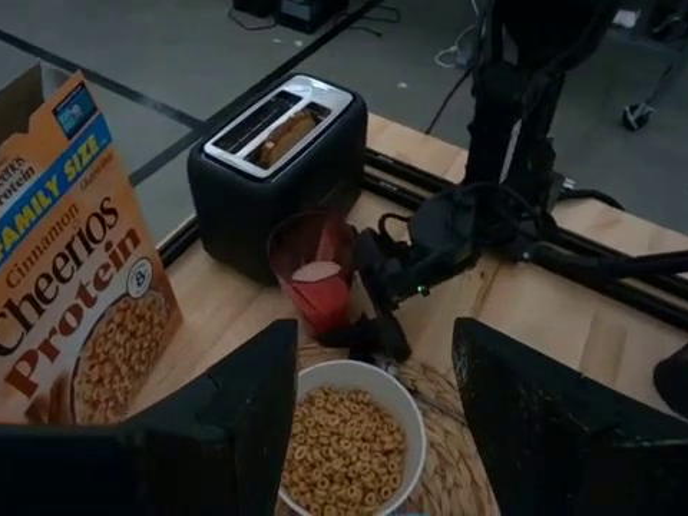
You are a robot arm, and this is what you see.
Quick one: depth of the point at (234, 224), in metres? 0.545 metres
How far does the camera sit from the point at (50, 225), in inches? 12.7 inches
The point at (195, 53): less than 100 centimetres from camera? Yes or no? No
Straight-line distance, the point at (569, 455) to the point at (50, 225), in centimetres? 35.4 centimetres
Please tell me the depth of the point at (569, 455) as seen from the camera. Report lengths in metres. 0.063 metres
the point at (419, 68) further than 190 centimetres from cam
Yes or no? Yes
